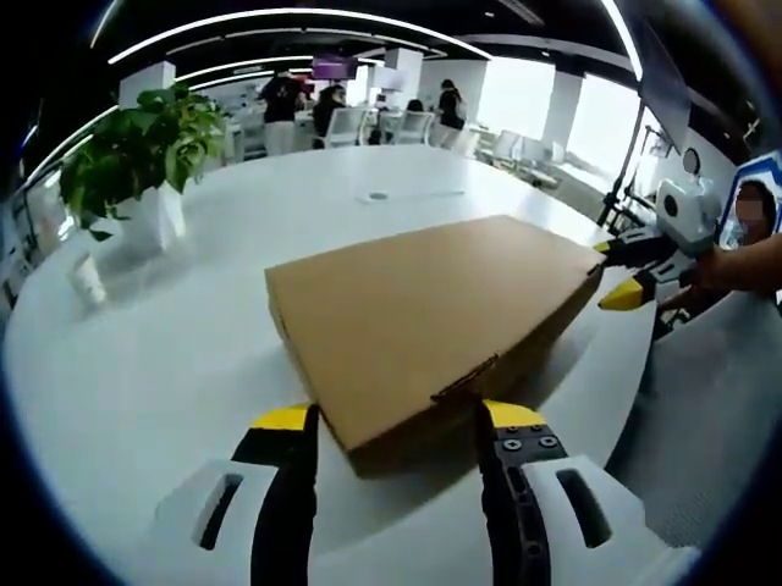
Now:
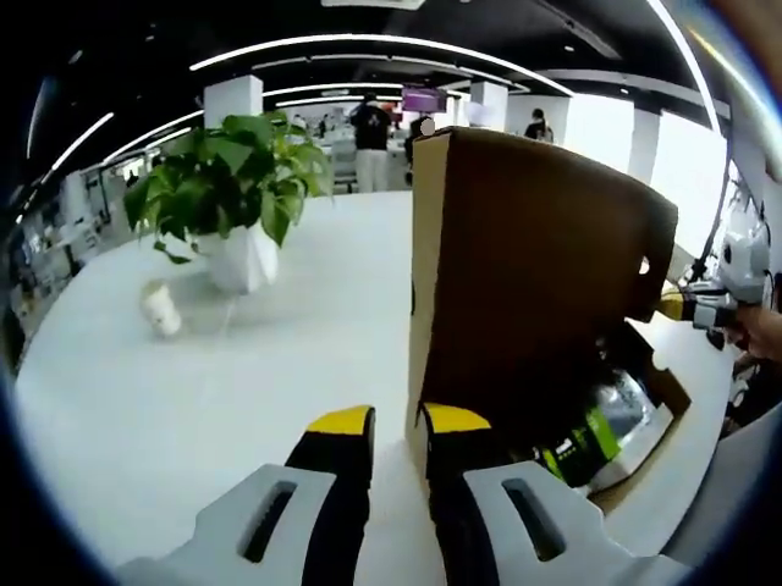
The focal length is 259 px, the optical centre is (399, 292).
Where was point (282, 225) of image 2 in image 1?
[182, 174]
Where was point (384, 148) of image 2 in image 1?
[292, 118]
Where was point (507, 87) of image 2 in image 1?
[423, 52]
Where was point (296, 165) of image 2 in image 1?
[196, 130]
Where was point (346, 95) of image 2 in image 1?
[257, 71]
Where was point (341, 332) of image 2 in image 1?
[236, 263]
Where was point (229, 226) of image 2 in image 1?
[141, 188]
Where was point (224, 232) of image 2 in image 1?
[137, 194]
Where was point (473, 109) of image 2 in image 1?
[387, 75]
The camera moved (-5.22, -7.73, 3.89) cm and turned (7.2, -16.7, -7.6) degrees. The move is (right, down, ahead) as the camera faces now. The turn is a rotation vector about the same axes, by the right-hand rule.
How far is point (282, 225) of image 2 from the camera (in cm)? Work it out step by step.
Same point in image 1: (182, 174)
Lens distortion: too large to triangulate
Estimated depth ≈ 29.3 cm
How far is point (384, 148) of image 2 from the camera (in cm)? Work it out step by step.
Same point in image 1: (292, 118)
Lens distortion: too large to triangulate
Estimated depth ≈ 244.9 cm
